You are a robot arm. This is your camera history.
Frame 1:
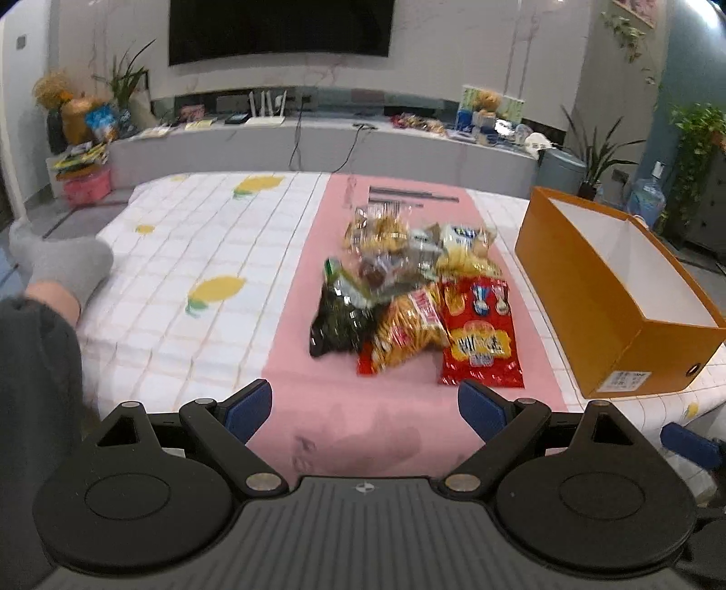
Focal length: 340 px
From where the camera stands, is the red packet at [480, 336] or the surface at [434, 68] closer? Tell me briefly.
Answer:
Looks like the red packet at [480, 336].
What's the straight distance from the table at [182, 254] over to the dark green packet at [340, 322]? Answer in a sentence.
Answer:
That's roughly 27.1 cm.
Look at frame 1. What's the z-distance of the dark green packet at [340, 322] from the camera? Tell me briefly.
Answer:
About 31.6 cm from the camera.
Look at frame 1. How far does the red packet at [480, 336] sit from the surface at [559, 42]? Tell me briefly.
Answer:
210.7 cm or so.
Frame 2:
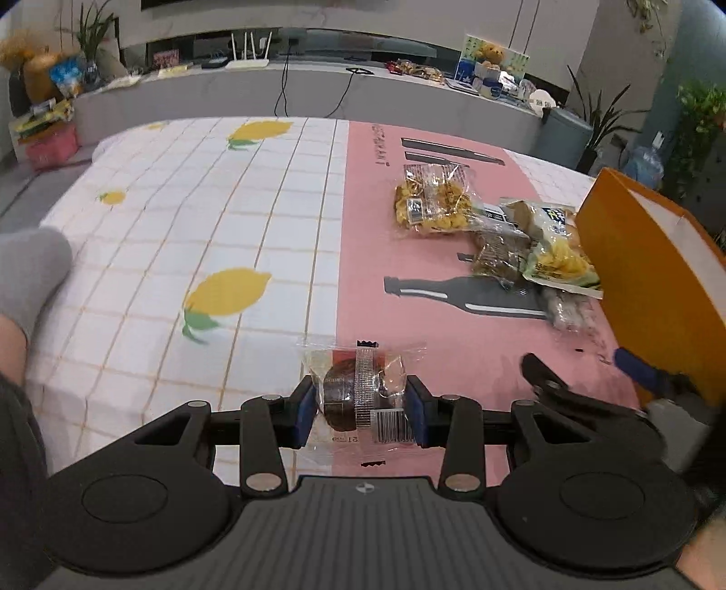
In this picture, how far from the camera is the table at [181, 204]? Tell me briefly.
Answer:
31.3 cm, roughly.
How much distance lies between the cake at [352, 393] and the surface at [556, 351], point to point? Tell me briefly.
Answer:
About 21.1 cm.
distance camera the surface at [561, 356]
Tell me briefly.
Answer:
Somewhere near 25.8 cm.
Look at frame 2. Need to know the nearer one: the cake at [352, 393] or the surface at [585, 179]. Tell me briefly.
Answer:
The cake at [352, 393], by the look of it.
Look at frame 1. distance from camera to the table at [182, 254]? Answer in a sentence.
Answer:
The depth is 42.4 cm.
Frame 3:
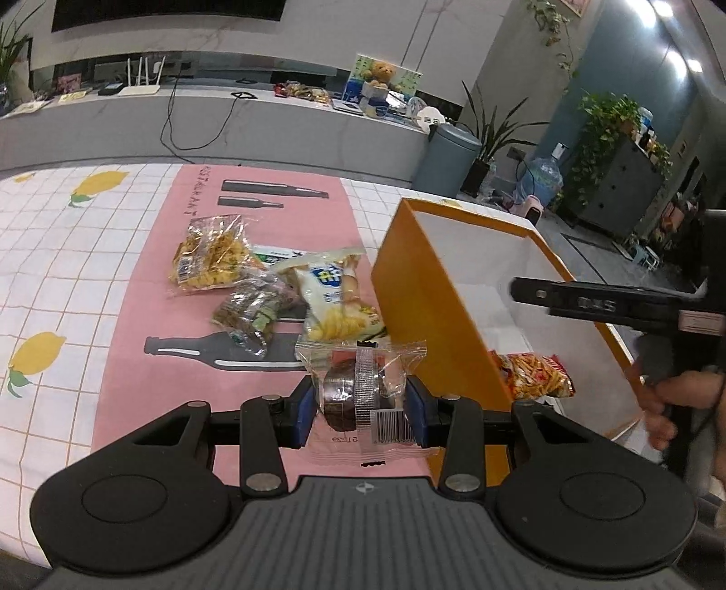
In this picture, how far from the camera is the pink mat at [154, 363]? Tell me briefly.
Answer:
Maybe 25.6 cm.
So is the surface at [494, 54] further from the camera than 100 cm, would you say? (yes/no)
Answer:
Yes.
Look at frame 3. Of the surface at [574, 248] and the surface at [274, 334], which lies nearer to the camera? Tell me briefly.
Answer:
The surface at [274, 334], by the look of it.
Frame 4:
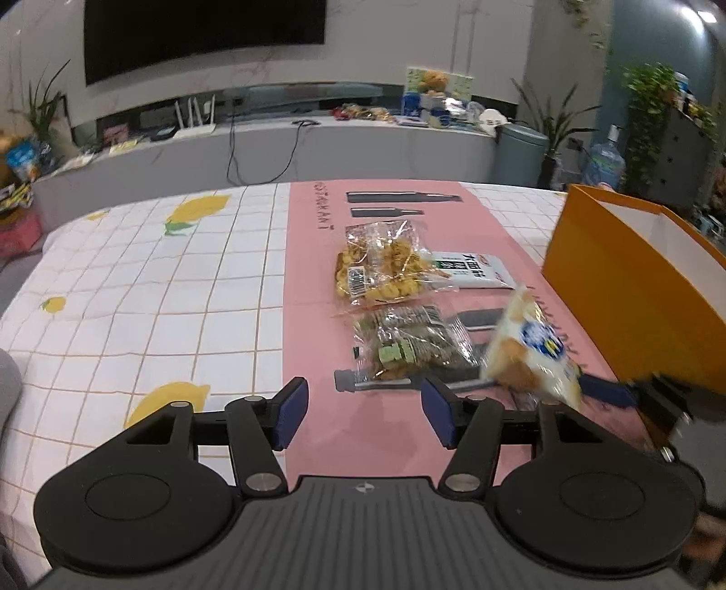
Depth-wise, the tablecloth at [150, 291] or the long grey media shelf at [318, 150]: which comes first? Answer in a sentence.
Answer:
The tablecloth is closer.
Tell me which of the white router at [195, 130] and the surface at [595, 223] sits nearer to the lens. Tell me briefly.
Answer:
Should be the surface at [595, 223].
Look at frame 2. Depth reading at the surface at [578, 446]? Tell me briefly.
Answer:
6.3 cm from the camera.
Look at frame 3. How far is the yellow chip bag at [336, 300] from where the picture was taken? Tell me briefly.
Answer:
Around 31.9 cm.
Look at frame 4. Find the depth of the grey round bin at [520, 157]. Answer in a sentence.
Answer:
The depth is 140.6 cm.
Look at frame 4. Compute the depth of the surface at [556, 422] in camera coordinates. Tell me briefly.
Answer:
8.4 cm.
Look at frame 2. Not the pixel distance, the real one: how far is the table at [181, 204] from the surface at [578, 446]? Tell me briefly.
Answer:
Looks like 37.7 cm.
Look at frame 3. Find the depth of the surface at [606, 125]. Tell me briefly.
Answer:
Roughly 184.7 cm from the viewpoint.
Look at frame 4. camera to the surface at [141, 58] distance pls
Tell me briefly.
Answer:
About 98.4 cm from the camera.
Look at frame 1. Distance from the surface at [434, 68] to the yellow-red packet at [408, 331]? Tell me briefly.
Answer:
approx 178.5 cm
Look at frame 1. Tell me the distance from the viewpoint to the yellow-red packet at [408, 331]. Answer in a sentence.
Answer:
It's about 30.2 cm away.
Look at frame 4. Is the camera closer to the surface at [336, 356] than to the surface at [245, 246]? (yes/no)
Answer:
Yes.
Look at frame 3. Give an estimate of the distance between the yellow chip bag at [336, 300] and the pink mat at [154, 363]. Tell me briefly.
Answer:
18.0 cm
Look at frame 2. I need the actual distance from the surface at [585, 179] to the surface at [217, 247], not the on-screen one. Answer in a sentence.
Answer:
They're about 69.6 cm apart.
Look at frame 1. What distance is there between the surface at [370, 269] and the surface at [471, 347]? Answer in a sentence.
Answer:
I'd say 14.2 cm.
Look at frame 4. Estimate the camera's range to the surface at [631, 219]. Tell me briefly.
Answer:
Depth: 33.4 cm.
